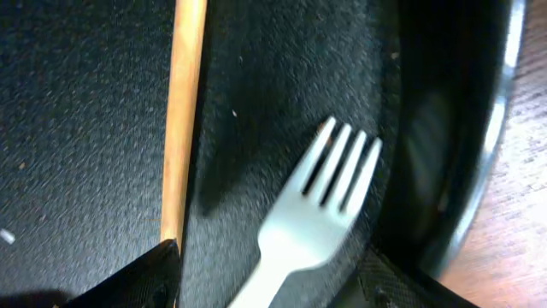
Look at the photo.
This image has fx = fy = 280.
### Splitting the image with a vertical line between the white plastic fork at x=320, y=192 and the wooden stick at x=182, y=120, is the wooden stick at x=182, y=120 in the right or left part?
Left.

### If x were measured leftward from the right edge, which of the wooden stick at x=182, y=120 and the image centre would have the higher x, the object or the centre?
The object.

